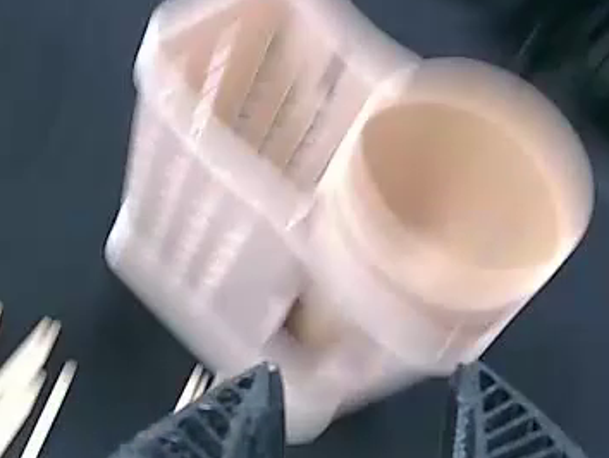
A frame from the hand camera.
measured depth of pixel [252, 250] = 312 millimetres
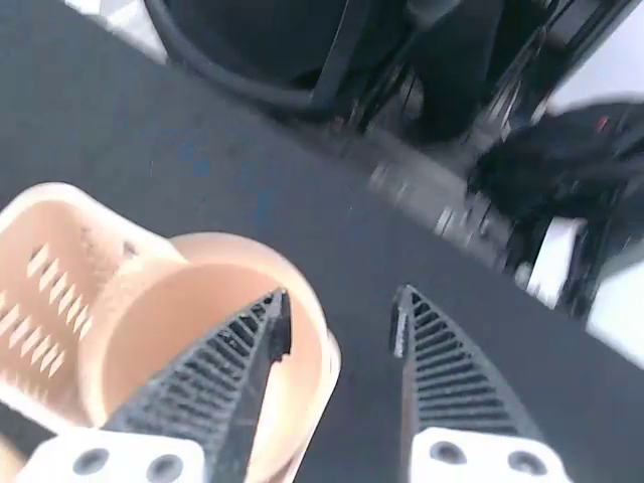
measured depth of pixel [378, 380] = 348 millimetres
